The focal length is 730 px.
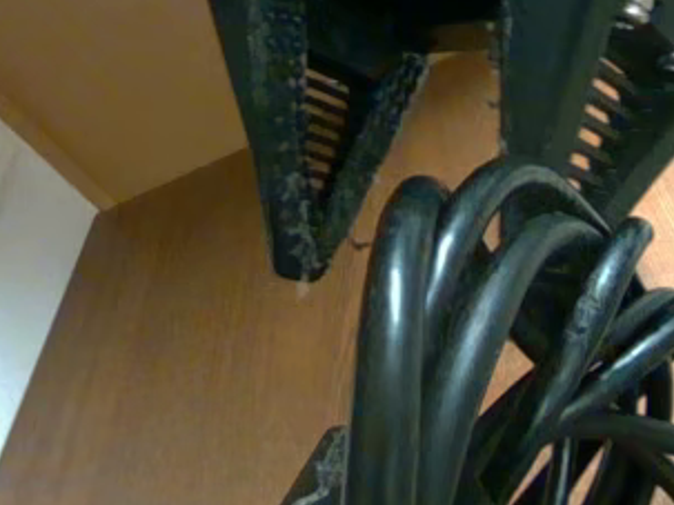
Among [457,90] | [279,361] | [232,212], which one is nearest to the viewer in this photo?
[279,361]

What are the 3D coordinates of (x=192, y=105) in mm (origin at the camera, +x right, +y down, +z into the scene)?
(-185, -191, 949)

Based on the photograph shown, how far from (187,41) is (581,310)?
2.771ft

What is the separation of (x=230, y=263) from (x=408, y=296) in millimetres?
758

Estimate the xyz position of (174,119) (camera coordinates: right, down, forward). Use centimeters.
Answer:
(-21.1, -17.6, 96.5)

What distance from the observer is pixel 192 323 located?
2.568ft

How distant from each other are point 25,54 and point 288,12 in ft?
2.74

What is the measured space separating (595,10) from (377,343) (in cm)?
7.2

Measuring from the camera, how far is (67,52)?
35.53 inches

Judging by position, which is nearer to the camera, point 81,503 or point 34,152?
point 81,503

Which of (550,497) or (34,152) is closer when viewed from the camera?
(550,497)

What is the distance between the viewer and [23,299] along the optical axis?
900mm

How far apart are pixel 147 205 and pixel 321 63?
85.6 cm

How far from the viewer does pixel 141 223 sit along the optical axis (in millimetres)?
985

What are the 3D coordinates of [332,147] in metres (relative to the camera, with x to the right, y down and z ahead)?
(-0.001, -0.029, 0.199)

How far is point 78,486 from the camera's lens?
704mm

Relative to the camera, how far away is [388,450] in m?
0.07

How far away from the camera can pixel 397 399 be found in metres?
0.07

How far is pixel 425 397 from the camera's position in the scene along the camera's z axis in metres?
0.08

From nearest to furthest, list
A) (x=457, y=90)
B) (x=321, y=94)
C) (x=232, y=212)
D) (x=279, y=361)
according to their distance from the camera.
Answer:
(x=321, y=94) → (x=279, y=361) → (x=457, y=90) → (x=232, y=212)

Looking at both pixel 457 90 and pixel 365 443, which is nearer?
pixel 365 443

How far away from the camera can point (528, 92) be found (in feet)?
0.38

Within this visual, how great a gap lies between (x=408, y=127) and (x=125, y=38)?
1.188ft
